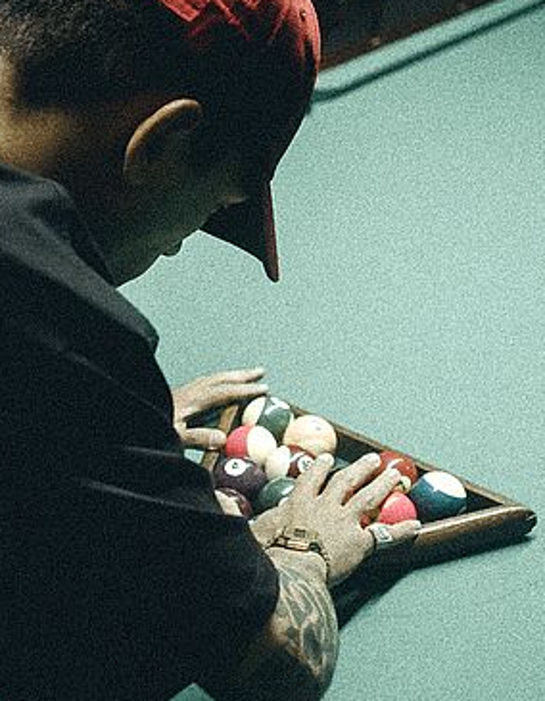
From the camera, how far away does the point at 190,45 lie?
1.12 metres

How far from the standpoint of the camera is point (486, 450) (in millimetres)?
1858

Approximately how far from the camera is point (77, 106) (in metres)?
1.11

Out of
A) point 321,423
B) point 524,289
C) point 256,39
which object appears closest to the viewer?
point 256,39

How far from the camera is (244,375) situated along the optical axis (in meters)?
1.97

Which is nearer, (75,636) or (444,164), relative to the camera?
(75,636)

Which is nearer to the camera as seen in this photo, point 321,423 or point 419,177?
point 321,423

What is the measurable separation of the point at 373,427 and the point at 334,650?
70 centimetres

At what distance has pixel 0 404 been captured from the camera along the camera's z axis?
948 mm

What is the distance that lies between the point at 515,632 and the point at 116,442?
70 cm

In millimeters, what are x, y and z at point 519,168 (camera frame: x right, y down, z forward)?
(605, -448, 2998)

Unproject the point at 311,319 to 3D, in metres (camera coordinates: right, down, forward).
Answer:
(0.07, -0.06, 2.27)

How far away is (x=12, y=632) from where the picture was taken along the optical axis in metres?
1.00

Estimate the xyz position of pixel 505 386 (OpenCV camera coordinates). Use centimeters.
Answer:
(39, 6, 203)

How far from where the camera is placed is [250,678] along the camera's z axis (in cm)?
113

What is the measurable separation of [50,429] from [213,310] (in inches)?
54.2

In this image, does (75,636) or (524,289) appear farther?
(524,289)

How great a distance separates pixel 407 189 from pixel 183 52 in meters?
1.81

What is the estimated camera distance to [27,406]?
0.95m

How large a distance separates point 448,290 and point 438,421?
51 cm

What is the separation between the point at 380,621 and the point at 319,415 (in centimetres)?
49

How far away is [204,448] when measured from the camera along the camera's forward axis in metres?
1.82

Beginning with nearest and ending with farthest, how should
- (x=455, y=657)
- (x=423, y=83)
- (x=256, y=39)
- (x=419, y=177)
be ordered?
1. (x=256, y=39)
2. (x=455, y=657)
3. (x=419, y=177)
4. (x=423, y=83)
